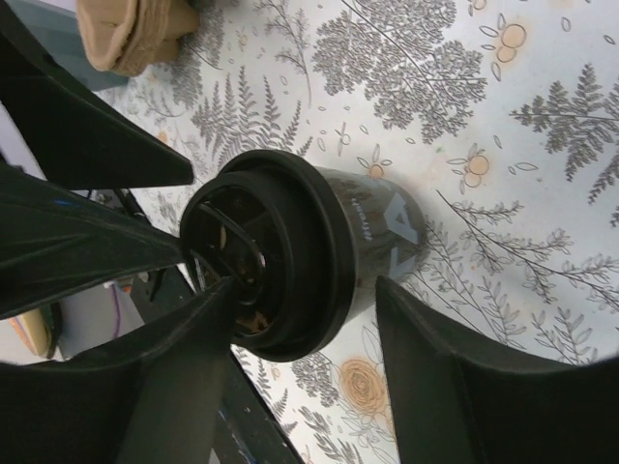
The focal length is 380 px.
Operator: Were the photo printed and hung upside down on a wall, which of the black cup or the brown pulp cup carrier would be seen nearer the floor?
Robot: the brown pulp cup carrier
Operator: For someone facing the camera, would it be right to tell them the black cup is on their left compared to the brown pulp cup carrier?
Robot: yes
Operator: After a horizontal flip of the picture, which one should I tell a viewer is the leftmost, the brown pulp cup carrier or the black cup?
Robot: the black cup
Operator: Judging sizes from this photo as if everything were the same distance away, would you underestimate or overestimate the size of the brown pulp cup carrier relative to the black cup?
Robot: underestimate
